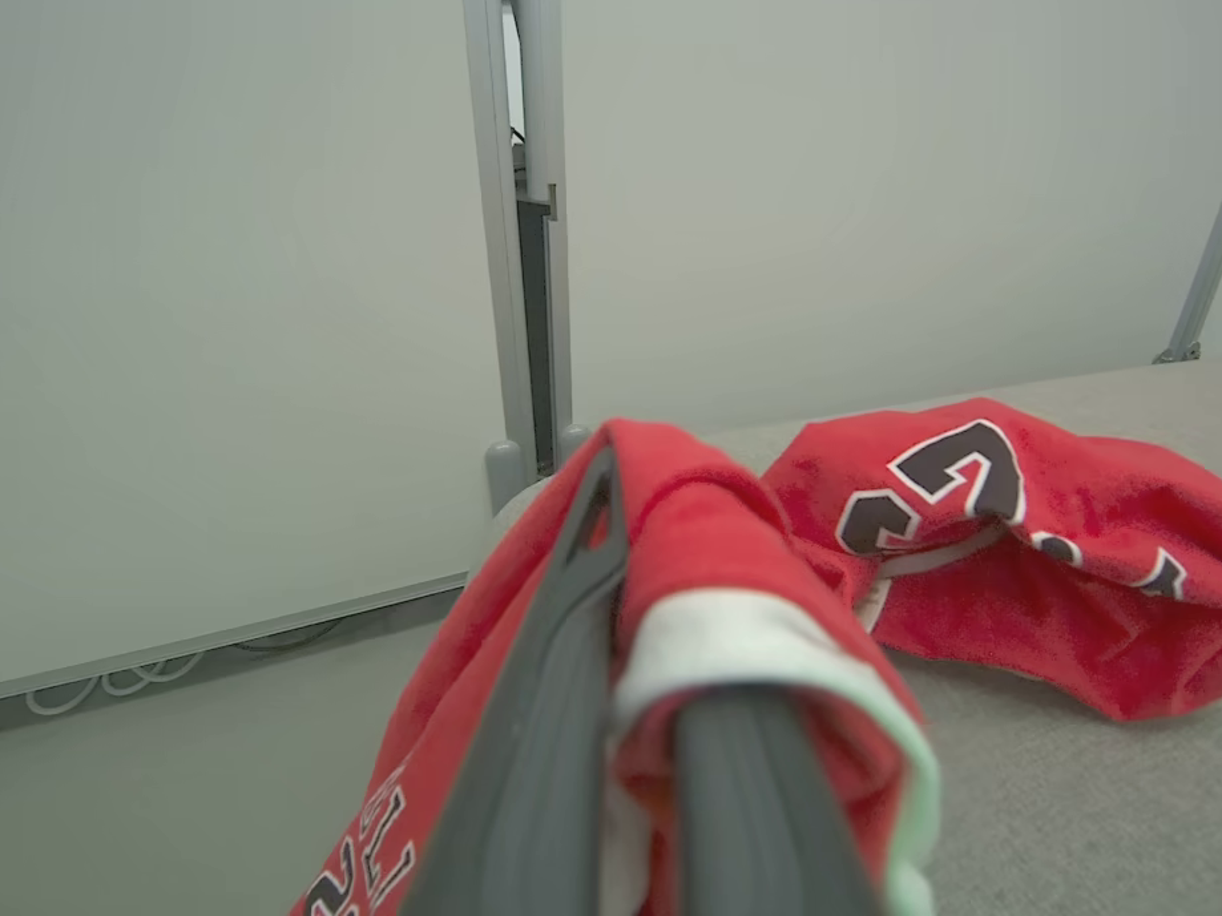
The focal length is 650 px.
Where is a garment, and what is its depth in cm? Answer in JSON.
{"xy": [1133, 539], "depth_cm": 21.4}
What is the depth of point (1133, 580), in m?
0.21
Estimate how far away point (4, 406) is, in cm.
50.7
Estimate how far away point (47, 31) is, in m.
0.42
